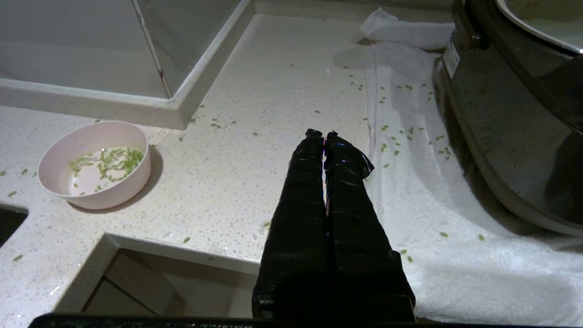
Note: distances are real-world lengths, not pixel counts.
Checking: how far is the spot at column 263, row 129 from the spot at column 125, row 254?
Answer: 252 millimetres
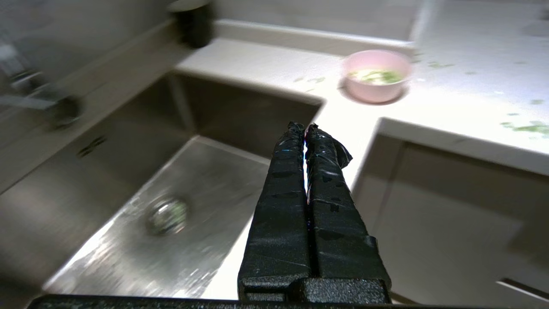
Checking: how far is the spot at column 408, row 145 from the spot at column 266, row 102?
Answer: 277 millimetres
